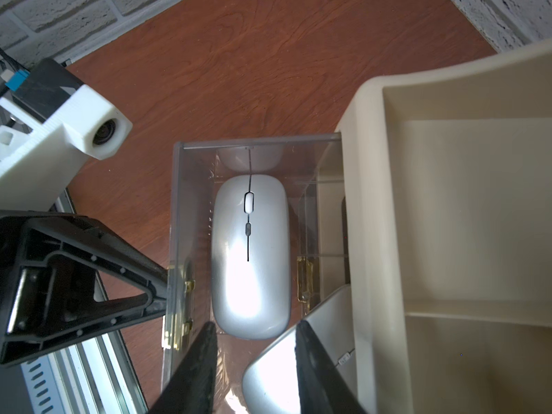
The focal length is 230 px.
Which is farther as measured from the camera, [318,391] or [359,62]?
[359,62]

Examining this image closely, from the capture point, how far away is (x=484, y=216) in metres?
0.124

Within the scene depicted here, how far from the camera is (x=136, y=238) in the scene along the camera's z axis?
13.36 inches

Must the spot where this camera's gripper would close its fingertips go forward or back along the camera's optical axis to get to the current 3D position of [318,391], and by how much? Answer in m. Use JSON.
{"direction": "back", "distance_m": 0.029}

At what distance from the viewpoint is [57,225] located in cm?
11.7

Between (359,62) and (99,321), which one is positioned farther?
(359,62)

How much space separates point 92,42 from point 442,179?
1.854 feet

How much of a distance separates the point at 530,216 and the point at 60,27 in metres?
0.655

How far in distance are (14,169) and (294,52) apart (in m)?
0.389

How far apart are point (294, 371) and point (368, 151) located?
0.430 feet

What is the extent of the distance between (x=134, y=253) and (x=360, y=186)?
135 mm

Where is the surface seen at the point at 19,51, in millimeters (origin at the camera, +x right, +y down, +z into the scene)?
(-463, -263, 383)

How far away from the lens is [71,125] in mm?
127

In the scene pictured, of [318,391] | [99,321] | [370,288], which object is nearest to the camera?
[318,391]

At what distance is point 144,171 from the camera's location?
35.5 cm

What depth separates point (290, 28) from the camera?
1.294 feet

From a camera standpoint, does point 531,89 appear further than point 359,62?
No

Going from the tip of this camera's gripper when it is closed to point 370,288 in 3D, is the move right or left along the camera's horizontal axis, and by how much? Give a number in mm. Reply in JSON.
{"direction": "right", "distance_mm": 42}

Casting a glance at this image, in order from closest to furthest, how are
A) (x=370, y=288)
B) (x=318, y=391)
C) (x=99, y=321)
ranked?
1. (x=318, y=391)
2. (x=370, y=288)
3. (x=99, y=321)

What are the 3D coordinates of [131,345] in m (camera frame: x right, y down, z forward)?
(-0.205, 0.182, 0.317)

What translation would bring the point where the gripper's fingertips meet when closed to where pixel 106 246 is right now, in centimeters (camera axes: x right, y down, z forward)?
(-9.3, -2.8, 3.4)

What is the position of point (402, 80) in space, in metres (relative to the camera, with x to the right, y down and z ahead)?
(0.055, -0.052, 0.105)

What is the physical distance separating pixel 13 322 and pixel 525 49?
249 millimetres

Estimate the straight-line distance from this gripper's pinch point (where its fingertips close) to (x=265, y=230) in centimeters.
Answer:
7.4

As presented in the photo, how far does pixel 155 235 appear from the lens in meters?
0.340

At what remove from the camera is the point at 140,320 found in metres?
0.130

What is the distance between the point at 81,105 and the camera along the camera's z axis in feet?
0.427
